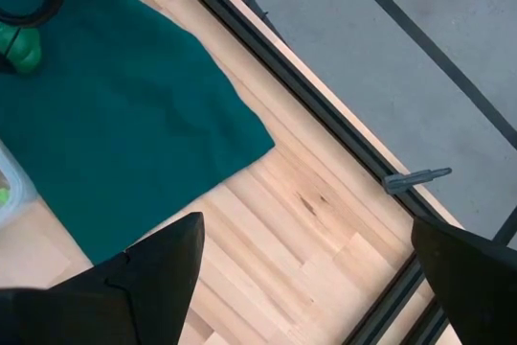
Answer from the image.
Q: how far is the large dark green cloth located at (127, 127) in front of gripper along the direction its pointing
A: 23.3 cm
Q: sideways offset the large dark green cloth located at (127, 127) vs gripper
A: 17.0 cm left
